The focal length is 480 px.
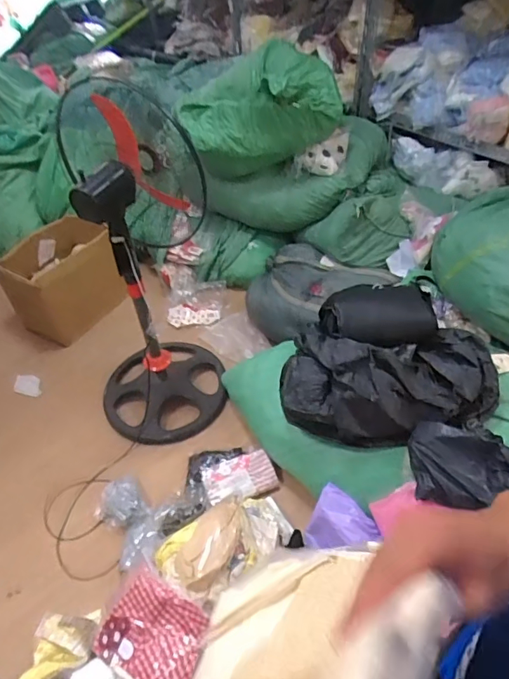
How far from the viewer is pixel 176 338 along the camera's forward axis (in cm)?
202.3

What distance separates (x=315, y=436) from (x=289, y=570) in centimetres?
92.8

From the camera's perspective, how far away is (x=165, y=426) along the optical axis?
5.689 ft

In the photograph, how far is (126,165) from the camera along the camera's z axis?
51.04 inches

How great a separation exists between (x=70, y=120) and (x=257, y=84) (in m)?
0.82

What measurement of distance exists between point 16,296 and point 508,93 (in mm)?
2184

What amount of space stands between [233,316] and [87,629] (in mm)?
1254

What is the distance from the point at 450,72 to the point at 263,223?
3.543 feet

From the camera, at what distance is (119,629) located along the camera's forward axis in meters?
1.11

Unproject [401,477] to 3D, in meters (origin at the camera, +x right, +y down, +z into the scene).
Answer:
(0.404, 0.379, 1.324)

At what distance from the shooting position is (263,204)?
2.10 metres

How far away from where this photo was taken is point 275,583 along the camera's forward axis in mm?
463

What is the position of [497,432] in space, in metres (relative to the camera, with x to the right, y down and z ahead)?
(0.687, 0.262, 1.360)

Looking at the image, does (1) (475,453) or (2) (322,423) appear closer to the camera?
(1) (475,453)

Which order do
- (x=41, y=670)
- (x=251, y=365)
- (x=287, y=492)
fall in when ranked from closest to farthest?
(x=41, y=670), (x=287, y=492), (x=251, y=365)

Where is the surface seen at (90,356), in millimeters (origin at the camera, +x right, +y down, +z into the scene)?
(-646, 69, 1898)

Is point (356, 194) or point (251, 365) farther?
point (356, 194)

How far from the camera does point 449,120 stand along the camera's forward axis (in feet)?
7.10

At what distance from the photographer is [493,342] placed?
149.4 cm

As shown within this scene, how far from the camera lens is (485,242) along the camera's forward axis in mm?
1574

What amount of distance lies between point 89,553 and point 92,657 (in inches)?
14.58

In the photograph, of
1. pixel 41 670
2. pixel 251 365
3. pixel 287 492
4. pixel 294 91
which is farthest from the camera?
pixel 294 91

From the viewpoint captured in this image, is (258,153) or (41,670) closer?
(41,670)
